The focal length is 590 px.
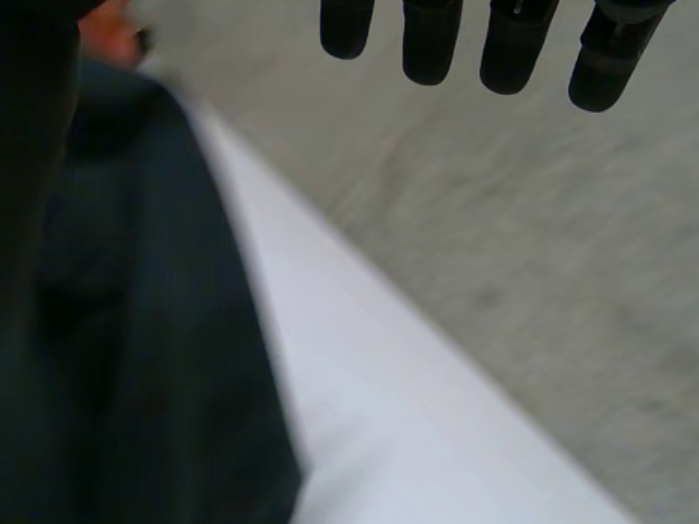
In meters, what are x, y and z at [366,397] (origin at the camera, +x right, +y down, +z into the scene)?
(0.014, 0.114, 0.494)

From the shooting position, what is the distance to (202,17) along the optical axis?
2.730 feet

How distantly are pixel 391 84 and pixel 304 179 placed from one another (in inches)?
6.43

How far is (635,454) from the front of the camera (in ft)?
2.08

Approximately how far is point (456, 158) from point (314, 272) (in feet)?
0.70

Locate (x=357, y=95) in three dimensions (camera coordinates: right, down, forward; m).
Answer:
(0.009, -0.204, 0.740)

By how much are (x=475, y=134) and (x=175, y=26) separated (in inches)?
18.58

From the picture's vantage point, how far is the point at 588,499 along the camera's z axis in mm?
611

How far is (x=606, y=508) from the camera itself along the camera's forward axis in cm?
62.1

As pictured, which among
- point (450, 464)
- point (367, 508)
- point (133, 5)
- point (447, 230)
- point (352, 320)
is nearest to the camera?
point (367, 508)

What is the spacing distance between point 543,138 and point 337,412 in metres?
0.38

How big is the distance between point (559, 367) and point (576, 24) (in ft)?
1.18

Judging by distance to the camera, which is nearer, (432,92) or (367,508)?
(367,508)

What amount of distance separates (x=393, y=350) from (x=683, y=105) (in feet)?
1.20

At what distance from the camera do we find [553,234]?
2.139 feet

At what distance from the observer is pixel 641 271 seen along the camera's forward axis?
0.62m

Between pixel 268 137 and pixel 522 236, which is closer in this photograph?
pixel 522 236

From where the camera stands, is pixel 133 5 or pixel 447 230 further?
pixel 133 5

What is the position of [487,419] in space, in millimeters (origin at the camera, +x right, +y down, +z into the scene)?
(142, 163, 610)

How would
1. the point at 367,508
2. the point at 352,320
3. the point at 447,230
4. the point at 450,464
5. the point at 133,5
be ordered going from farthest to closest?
the point at 133,5 → the point at 447,230 → the point at 352,320 → the point at 450,464 → the point at 367,508

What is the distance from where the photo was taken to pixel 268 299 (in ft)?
1.71

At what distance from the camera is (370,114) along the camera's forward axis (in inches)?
28.89

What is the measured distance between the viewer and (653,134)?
0.60 metres
